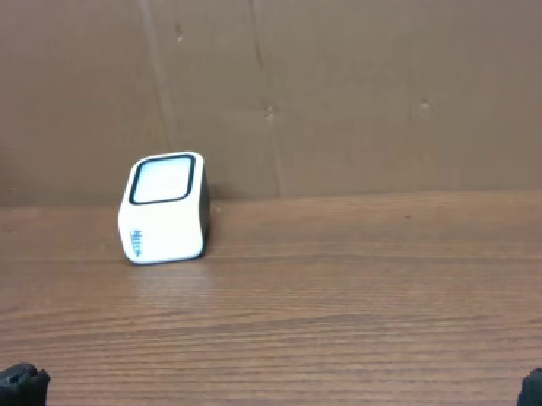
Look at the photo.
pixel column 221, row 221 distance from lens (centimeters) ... 61.3
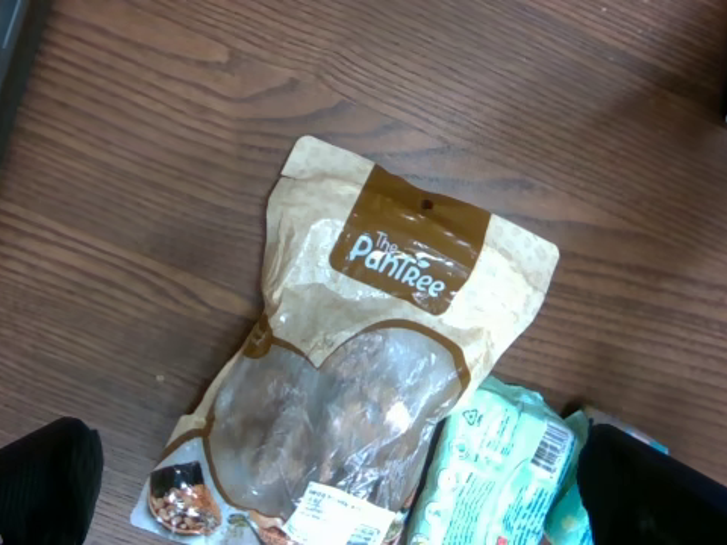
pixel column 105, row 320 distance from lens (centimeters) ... 26.1
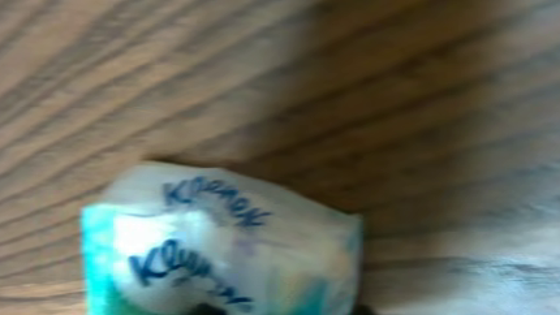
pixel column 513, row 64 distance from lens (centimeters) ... 7.1
